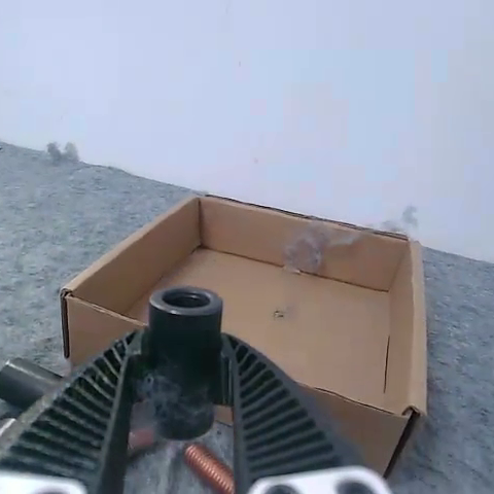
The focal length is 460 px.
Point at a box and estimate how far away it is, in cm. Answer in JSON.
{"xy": [322, 295], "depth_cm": 32.6}
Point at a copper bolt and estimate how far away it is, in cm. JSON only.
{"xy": [204, 463], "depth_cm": 18.6}
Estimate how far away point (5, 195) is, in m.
0.432
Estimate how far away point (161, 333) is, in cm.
11.5
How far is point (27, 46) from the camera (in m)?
0.542
